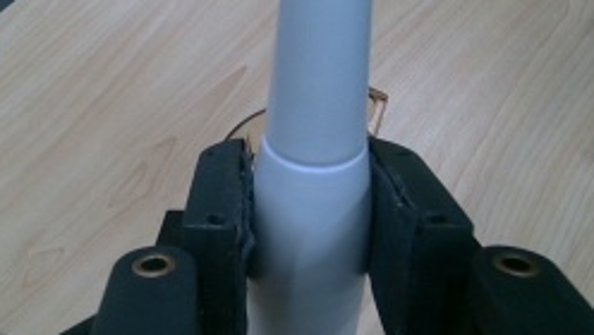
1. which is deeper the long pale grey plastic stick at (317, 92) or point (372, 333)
Point (372, 333).
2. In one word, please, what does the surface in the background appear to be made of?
Wood
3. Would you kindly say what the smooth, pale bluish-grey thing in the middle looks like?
It looks like a rounded plastic stick or handle with a seam around it.
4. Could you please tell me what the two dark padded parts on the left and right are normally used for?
Gripping and holding objects
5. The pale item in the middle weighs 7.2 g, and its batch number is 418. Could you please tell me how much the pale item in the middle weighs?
The pale item in the middle weighs 7.2 g.
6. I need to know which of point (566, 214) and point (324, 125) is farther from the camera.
Point (566, 214).
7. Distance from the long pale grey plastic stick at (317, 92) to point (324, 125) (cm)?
0.6 cm.
